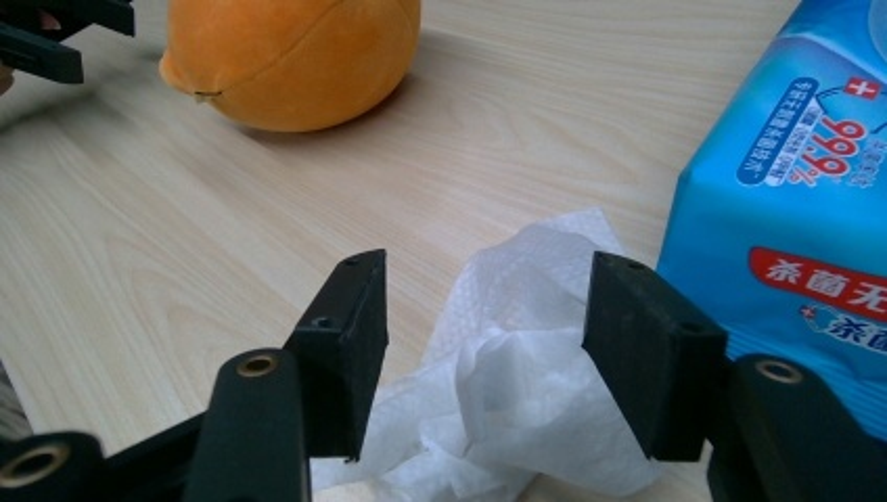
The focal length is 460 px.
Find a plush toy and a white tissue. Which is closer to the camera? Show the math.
Plush toy: pixel (293, 63), depth ~ 21.2 cm
White tissue: pixel (442, 442), depth ~ 13.4 cm
Depths: 13.4 < 21.2
Answer: white tissue
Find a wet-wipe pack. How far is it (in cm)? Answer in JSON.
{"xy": [775, 247], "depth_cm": 10.7}
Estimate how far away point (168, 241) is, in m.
0.241
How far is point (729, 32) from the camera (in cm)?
24.0
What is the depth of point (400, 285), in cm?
19.1
